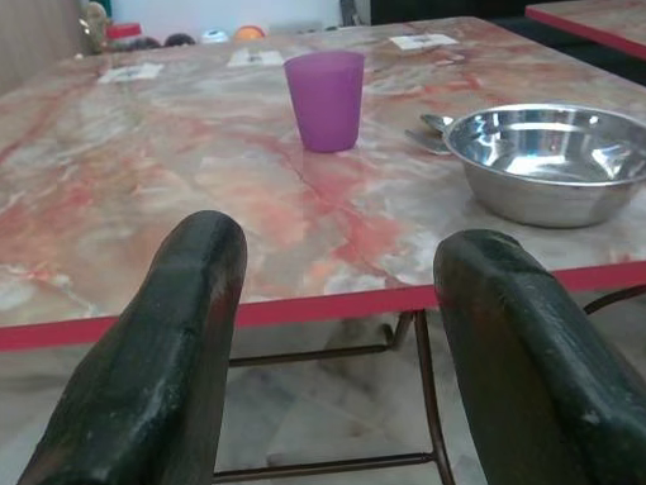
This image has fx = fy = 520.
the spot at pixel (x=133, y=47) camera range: 138 centimetres
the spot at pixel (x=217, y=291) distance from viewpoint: 8 centimetres
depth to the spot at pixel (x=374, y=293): 30 centimetres
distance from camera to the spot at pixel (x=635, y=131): 36 centimetres
